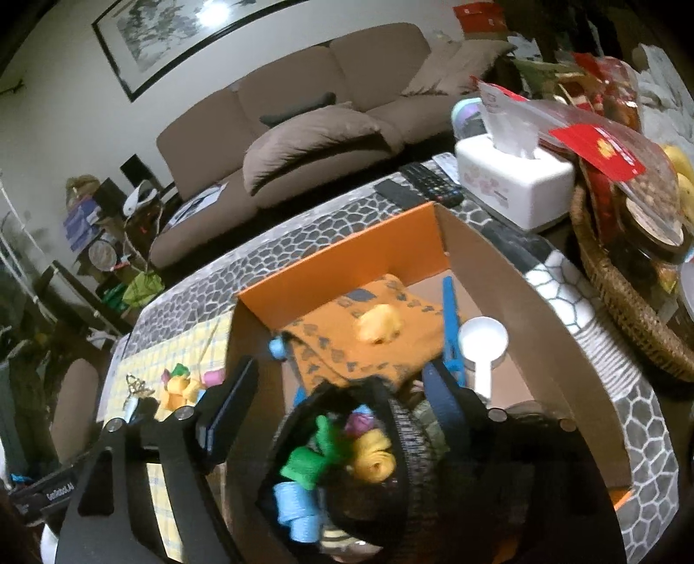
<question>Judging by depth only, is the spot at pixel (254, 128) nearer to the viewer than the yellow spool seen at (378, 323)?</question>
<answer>No</answer>
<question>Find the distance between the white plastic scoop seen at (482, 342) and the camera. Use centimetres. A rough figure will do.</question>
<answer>20 centimetres</answer>
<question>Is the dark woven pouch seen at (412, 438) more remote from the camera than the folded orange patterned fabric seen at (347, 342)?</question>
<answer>No</answer>
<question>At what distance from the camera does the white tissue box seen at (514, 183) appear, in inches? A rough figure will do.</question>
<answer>10 inches</answer>
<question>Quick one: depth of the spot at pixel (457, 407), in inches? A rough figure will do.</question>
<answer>3 inches</answer>
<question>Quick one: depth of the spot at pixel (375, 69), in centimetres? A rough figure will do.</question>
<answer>111 centimetres</answer>
